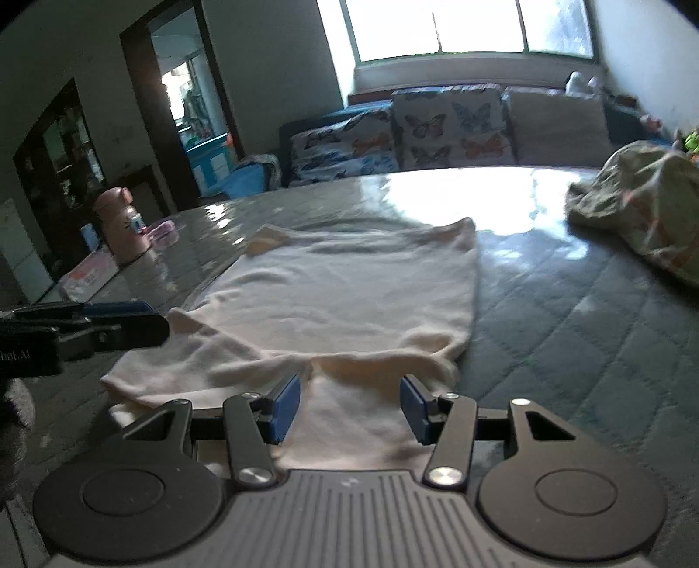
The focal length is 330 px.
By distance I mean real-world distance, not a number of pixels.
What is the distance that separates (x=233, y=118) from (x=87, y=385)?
2.25m

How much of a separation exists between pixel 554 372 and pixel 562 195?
13.18 inches

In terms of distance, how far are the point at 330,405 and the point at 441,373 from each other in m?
0.07

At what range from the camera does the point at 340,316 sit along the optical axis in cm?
27.8

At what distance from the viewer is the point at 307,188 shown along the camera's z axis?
60.2 centimetres

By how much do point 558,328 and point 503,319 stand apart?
0.152ft

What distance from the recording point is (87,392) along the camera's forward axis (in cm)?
26.2

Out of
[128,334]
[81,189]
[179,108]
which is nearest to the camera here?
[128,334]

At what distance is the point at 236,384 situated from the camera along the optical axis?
0.23 meters

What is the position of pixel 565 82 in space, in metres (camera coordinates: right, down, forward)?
(1.599, -1.630, 1.578)

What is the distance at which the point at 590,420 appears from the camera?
14.7cm

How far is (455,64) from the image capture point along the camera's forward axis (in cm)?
188.5

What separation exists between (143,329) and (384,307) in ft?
0.62

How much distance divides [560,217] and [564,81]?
2550 mm

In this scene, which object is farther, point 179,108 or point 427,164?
point 179,108

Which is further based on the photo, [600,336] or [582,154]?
[582,154]

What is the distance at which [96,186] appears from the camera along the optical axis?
7.474 feet

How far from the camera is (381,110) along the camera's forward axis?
5.196 ft

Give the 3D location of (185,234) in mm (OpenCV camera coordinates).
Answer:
(-323, -133, 572)

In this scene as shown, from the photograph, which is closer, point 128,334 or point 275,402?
point 275,402

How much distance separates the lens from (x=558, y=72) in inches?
65.29

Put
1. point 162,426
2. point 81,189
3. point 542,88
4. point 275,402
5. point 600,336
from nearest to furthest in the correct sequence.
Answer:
point 162,426, point 275,402, point 600,336, point 542,88, point 81,189

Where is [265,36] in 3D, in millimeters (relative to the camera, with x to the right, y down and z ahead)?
(-547, -1722, 1522)
